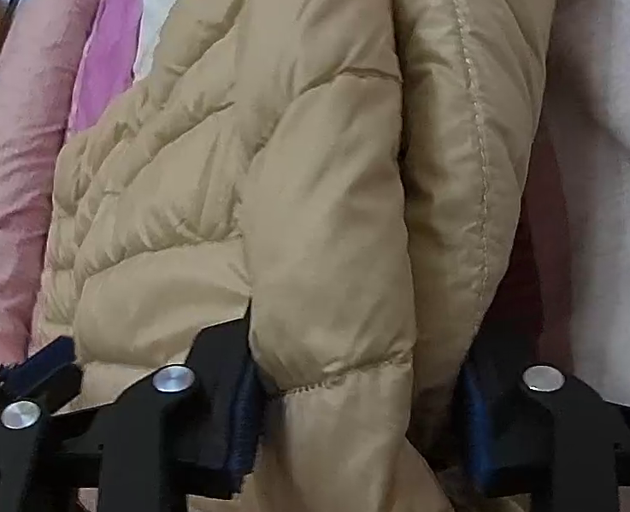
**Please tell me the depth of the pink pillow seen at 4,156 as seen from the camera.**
~0.953 m

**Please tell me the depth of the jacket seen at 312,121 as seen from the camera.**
~0.102 m

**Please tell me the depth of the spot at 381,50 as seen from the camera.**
~0.103 m

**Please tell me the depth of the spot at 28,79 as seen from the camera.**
~1.020 m

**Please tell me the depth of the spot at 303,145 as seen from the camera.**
~0.103 m

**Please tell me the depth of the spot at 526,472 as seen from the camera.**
~0.073 m

